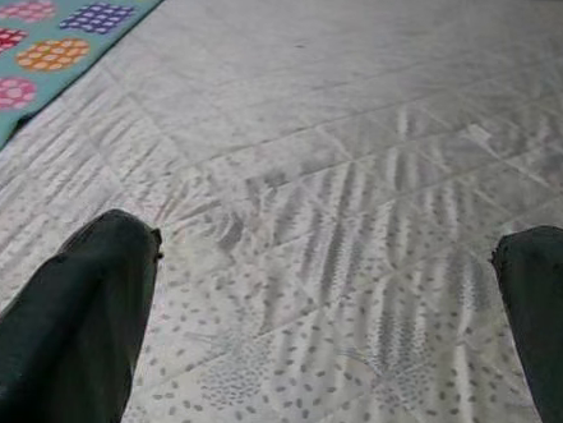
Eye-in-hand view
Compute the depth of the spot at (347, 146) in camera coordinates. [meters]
0.730 meters

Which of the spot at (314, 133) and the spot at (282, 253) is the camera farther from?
the spot at (314, 133)

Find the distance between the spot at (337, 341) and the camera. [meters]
0.486 meters

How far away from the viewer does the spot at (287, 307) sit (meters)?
0.515 meters

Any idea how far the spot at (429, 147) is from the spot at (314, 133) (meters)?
0.164 meters

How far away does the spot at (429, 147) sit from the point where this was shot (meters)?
0.735 meters

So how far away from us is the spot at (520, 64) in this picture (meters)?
0.945 meters

